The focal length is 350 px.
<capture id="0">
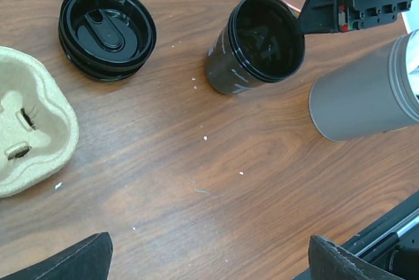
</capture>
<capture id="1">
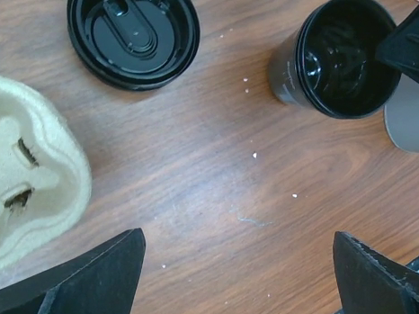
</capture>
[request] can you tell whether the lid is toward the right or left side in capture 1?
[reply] left
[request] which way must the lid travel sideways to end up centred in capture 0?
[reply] right
